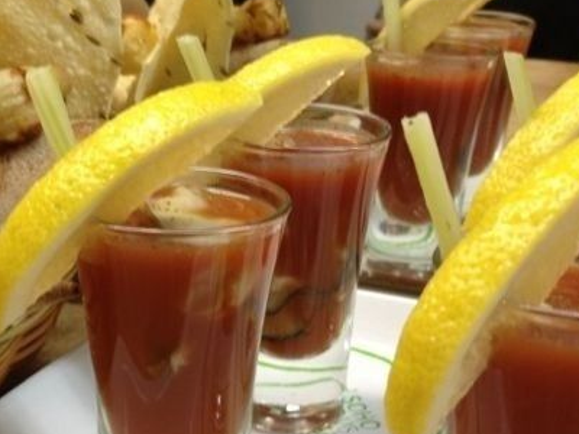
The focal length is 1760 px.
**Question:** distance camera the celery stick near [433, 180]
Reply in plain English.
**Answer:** From the lens, the celery stick near [433, 180] is about 39.4 cm away.

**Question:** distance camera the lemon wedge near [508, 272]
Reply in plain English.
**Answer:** From the lens, the lemon wedge near [508, 272] is about 35.7 cm away.

